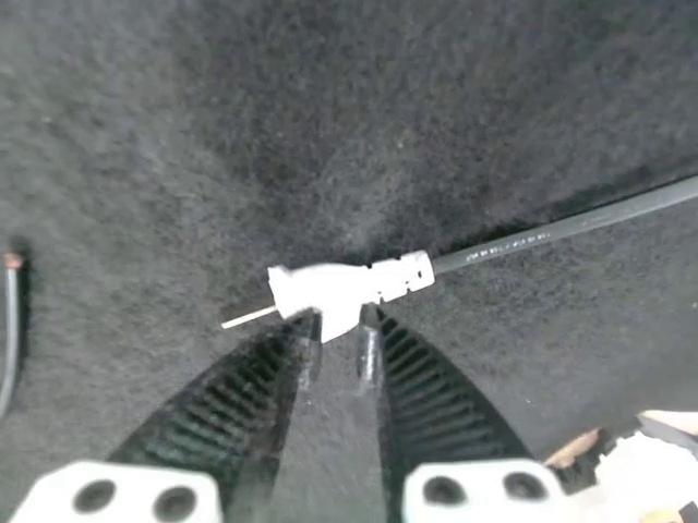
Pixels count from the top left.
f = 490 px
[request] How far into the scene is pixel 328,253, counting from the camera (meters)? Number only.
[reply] 0.110
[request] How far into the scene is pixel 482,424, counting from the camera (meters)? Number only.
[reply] 0.089
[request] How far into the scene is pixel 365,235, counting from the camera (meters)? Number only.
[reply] 0.108
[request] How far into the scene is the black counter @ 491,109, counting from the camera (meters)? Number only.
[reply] 0.092
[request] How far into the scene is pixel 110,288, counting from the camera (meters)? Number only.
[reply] 0.107
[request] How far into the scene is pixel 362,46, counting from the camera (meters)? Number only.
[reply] 0.080
